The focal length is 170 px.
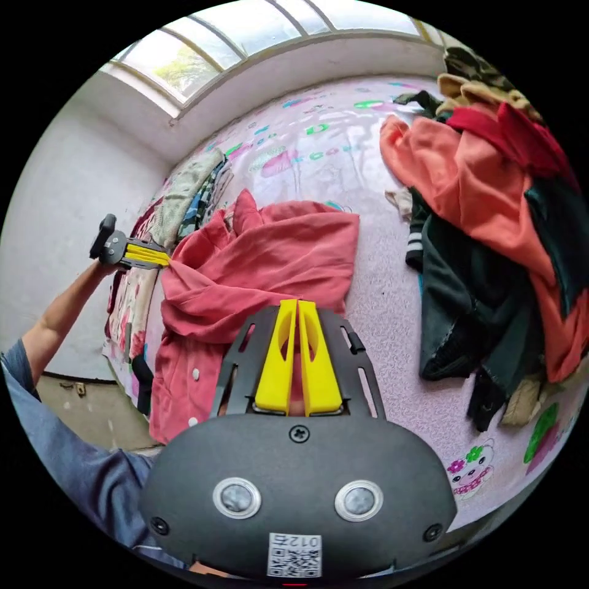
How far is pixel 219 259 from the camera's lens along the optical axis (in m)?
0.440

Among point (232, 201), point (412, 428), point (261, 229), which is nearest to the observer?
point (412, 428)

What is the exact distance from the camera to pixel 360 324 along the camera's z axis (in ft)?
0.984

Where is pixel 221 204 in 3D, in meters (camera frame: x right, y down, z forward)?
(-0.302, -0.403, 0.627)

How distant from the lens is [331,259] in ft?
0.986

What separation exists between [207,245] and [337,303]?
0.425 m

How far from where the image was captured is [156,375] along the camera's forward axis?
50.0 centimetres

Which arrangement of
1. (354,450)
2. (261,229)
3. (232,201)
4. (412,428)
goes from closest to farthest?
1. (354,450)
2. (412,428)
3. (261,229)
4. (232,201)

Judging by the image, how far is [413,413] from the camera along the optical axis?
216 mm

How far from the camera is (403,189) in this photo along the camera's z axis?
30.9cm

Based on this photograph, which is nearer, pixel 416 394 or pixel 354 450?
pixel 354 450

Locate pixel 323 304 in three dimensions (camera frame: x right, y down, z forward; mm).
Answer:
(50, 7, 278)

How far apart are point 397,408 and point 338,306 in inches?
8.38

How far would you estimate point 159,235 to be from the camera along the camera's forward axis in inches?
23.76

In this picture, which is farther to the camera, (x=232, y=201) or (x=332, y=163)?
(x=232, y=201)

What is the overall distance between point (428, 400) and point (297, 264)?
13.62 inches

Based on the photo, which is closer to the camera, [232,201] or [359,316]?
[359,316]

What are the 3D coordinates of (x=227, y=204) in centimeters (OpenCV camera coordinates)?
(-26.7, -38.5, 60.6)

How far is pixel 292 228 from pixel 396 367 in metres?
0.332

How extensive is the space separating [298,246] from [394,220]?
8.68 inches

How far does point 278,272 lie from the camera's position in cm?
33.7

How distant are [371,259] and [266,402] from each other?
331mm

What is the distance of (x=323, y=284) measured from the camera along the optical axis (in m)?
0.292
